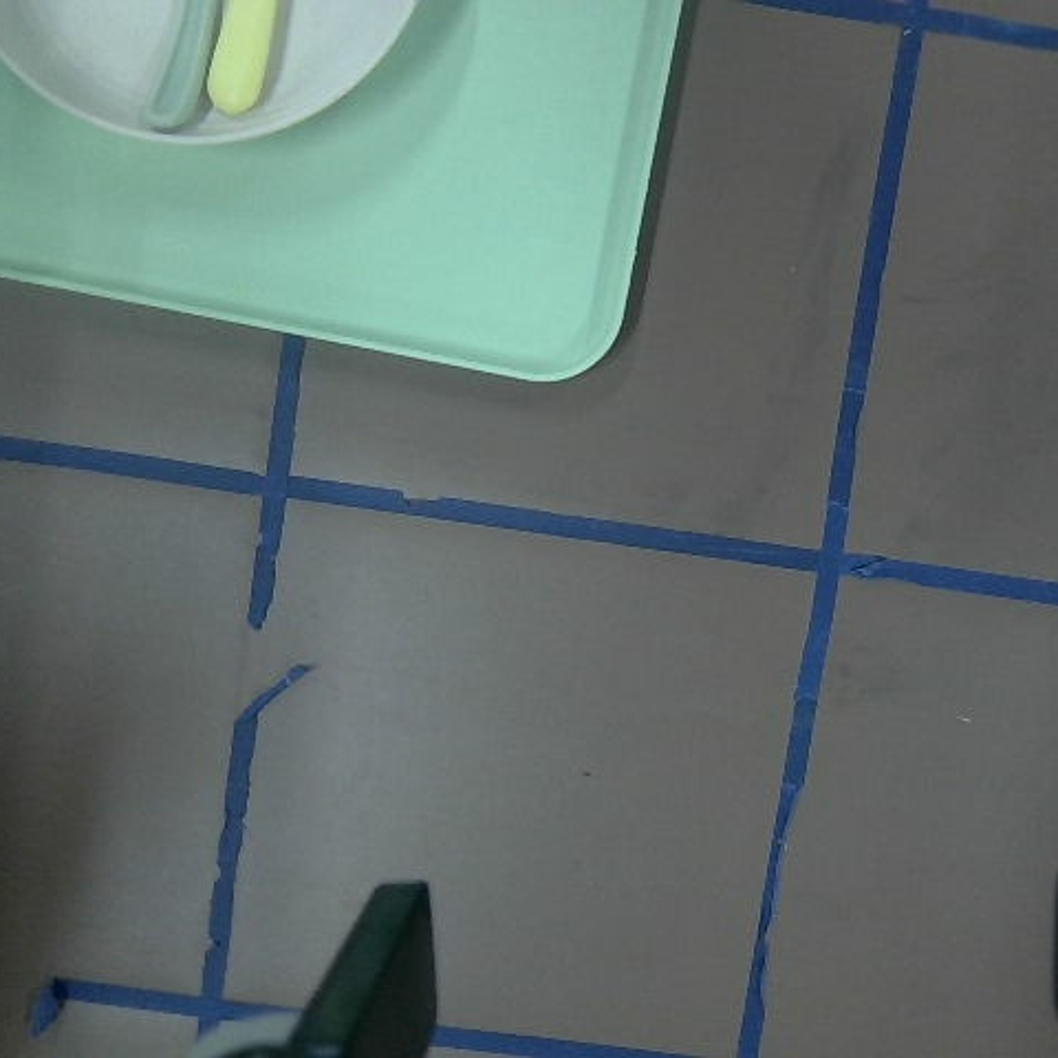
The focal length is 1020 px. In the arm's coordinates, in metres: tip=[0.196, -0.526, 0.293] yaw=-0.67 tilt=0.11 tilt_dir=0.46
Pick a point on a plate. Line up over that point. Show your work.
Plate: pixel (91, 56)
Spot straight below the gripper: (664, 659)
Offset right in the picture ≈ -0.234 m
Offset up in the picture ≈ 0.262 m
Picture right, in the arm's axes = (cos(yaw), sin(yaw)) = (cos(-0.67), sin(-0.67)) = (0.784, -0.621)
Picture up, in the arm's axes = (-sin(yaw), cos(yaw)) = (0.621, 0.784)
Move = offset right × picture right + offset up × picture up = -0.234 × (0.784, -0.621) + 0.262 × (0.621, 0.784) = (-0.021, 0.351) m
Target = tip + move = (0.196, -0.526) + (-0.021, 0.351) = (0.175, -0.175) m
Length of the move = √((-0.021)² + 0.351²) = 0.352 m
Lined up to begin with (within 0.02 m)? 0.352 ≥ 0.02, so no
